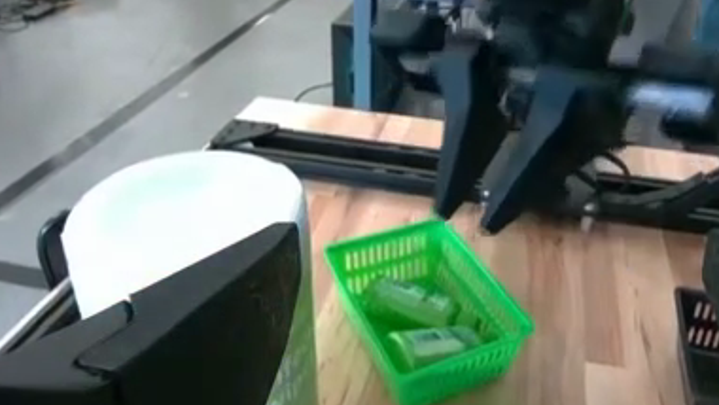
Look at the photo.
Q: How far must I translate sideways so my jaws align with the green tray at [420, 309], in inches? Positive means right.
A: -1.3
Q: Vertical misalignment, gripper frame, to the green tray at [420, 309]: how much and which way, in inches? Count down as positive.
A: 9.1
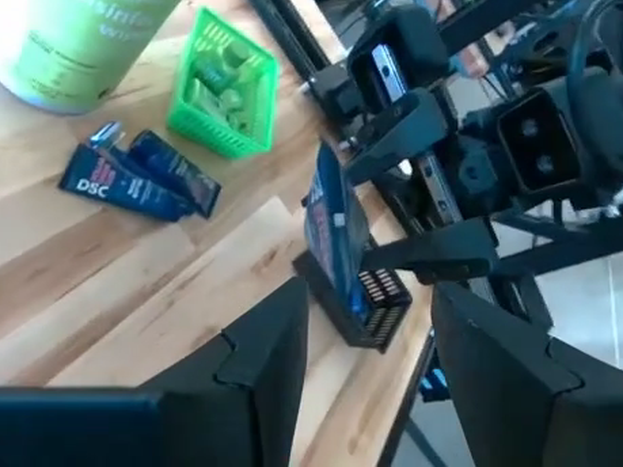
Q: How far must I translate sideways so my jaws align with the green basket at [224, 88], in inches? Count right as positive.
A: -4.9
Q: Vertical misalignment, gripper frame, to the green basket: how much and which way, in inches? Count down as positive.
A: -1.3
